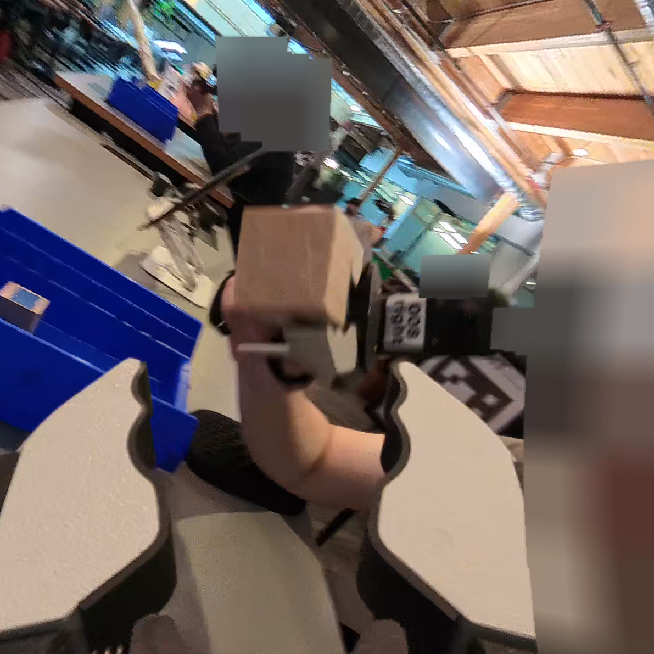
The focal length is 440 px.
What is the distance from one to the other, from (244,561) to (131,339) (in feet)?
0.988

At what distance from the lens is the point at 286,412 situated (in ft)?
1.380

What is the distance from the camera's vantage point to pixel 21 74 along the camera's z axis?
4.532 meters

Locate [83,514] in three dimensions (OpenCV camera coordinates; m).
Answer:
(-0.041, 0.032, 0.067)

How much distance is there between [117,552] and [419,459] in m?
0.059

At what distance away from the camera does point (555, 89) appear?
5613 mm

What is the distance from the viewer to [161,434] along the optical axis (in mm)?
374

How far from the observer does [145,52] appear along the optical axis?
2034 mm

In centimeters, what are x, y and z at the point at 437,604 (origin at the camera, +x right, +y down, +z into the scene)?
(1.6, 4.0, 6.1)

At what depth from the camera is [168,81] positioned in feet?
9.203

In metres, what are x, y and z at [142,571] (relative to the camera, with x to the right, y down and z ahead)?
(-0.028, 0.038, 0.060)

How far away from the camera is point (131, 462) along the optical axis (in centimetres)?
8.0

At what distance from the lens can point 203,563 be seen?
14.65 inches

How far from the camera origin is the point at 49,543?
0.200 feet
